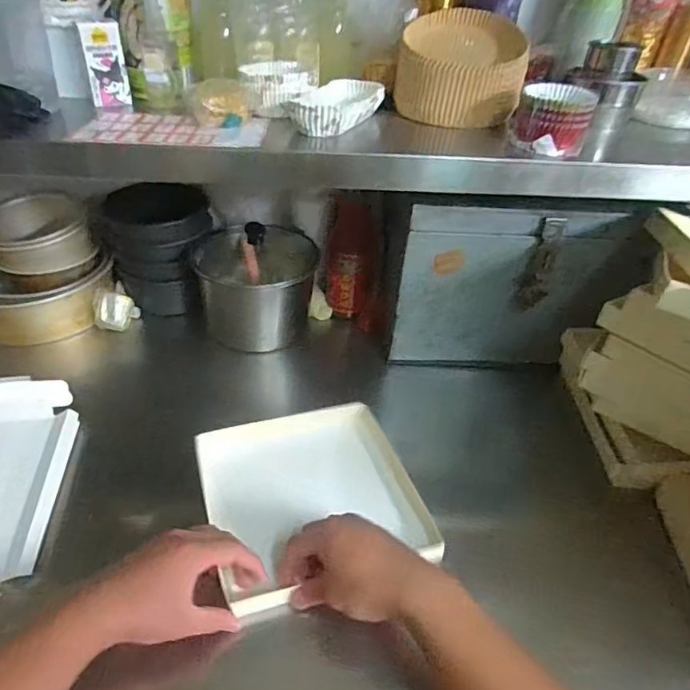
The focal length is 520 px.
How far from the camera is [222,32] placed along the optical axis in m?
0.67

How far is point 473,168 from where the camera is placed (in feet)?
2.44

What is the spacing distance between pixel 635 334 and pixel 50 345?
811 millimetres

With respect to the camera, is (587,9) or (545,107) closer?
(545,107)

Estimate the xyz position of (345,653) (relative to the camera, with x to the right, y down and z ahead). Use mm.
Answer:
(0, 304, 495)

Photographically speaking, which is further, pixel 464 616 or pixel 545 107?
pixel 545 107

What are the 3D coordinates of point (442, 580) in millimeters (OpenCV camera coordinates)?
(76, 186, 404)

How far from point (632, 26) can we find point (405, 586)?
746 mm

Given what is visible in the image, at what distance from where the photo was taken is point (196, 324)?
0.86 meters

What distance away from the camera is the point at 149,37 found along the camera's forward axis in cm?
64.0

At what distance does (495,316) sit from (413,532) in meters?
0.34

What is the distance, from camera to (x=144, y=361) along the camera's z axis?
2.896 feet

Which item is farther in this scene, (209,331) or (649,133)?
(209,331)

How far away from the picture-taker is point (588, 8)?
2.302 ft

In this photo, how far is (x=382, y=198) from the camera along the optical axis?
0.80 metres

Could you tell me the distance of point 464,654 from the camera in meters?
0.38

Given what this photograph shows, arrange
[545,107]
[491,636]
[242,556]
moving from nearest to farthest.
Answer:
[491,636] → [242,556] → [545,107]

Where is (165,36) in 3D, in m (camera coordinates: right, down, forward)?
(-0.219, -0.372, 0.641)

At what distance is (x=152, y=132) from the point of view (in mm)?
580

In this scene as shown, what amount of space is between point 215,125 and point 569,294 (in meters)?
0.50

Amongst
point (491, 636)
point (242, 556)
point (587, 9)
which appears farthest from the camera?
point (587, 9)

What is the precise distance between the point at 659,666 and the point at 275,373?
2.011 feet

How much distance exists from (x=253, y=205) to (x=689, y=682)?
830 mm
